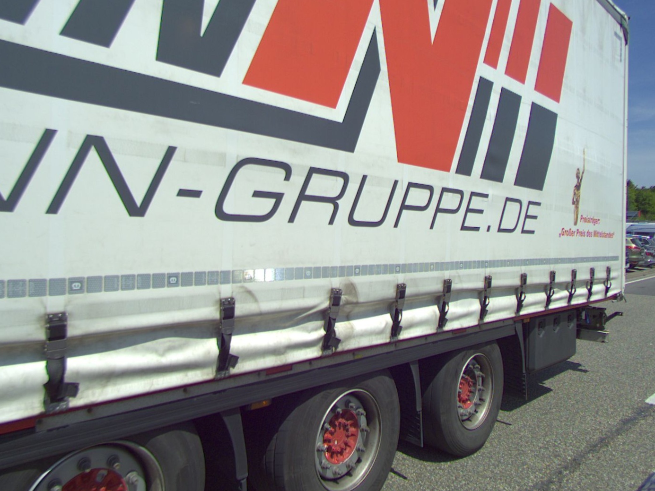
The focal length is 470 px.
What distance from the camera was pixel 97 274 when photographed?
4.67 feet

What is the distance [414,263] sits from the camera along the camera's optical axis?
265 cm

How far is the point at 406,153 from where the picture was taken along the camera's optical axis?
254 cm

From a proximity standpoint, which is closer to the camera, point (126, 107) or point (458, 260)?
point (126, 107)

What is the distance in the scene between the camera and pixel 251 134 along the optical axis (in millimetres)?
1702

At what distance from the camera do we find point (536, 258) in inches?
151

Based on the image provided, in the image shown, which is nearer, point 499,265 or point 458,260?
point 458,260

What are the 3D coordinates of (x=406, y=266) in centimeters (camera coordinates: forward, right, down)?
(282, 46, 12)

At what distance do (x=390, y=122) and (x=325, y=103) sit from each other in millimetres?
493

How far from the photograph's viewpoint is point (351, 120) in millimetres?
2012

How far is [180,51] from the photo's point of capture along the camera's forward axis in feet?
4.75

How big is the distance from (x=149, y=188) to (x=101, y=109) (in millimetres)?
286

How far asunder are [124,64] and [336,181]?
2.97 feet

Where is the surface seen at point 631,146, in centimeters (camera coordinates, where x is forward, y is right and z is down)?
(566, 347, -110)

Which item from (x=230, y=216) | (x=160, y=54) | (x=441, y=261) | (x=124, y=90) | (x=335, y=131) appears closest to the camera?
(x=124, y=90)

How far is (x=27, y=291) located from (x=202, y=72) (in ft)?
2.94

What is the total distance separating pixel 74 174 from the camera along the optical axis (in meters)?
1.38

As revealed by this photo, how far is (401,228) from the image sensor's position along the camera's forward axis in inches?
96.4

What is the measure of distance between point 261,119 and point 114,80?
0.50m

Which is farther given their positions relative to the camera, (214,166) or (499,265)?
(499,265)

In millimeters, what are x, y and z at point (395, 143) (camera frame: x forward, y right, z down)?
(2167, 306, -448)

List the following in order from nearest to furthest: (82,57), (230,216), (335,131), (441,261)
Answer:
1. (82,57)
2. (230,216)
3. (335,131)
4. (441,261)

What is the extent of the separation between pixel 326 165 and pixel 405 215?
2.81 ft
